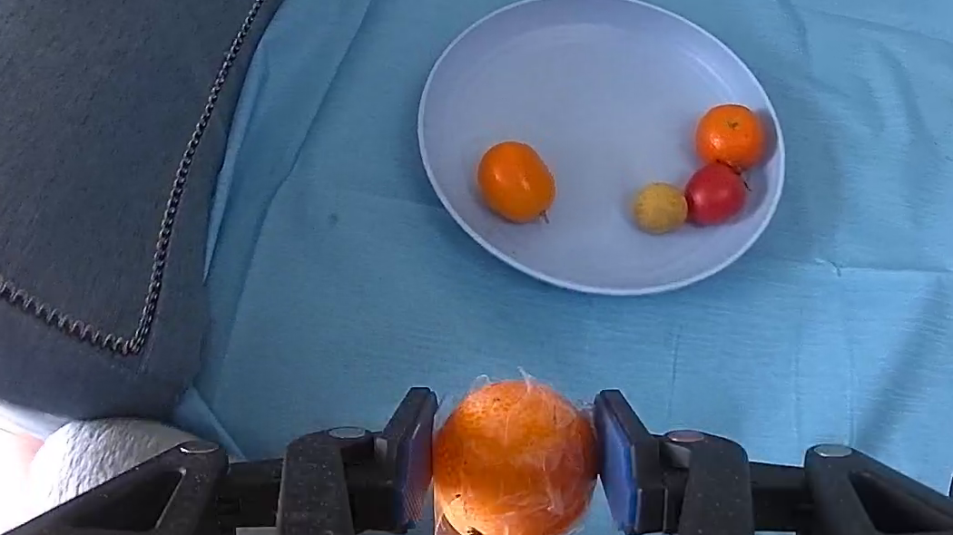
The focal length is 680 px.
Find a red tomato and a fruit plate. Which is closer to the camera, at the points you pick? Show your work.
Red tomato: at (717, 189), depth: about 33.6 cm
Fruit plate: at (606, 83), depth: about 38.5 cm
Compare the depths: 33.6 < 38.5
Answer: red tomato
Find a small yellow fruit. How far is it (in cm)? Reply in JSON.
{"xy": [662, 210], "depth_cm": 33.3}
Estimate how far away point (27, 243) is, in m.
0.208
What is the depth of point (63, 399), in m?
0.227
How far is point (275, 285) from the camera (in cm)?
32.7
